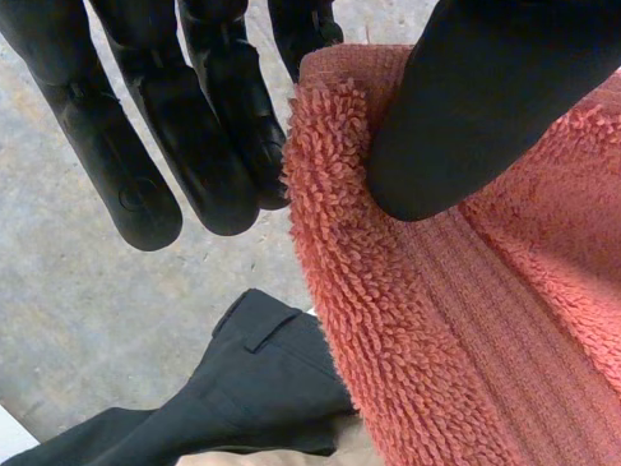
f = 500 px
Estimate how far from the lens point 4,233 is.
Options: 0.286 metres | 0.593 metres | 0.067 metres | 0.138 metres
0.593 metres
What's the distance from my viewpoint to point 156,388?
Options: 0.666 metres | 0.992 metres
0.666 metres
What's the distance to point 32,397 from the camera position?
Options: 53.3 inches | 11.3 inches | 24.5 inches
24.5 inches
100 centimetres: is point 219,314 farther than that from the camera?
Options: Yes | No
No
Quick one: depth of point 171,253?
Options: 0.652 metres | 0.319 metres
0.652 metres
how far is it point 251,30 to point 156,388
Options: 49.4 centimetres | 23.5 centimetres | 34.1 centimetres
49.4 centimetres
